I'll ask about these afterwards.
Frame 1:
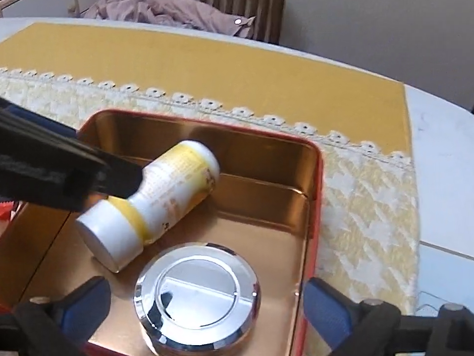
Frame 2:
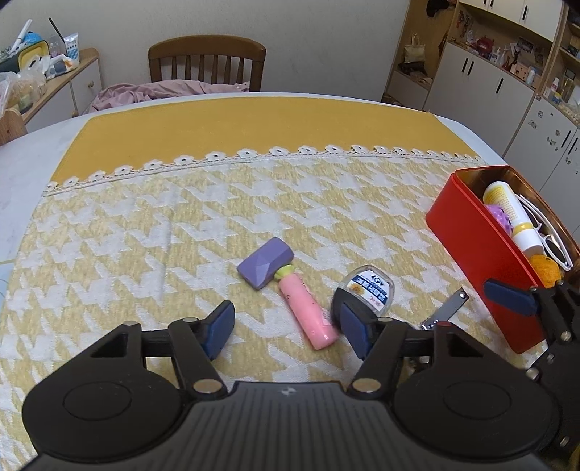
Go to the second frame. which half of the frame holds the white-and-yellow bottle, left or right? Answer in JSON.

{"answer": "right"}

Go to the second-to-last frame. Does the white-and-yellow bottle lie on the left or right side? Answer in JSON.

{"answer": "left"}

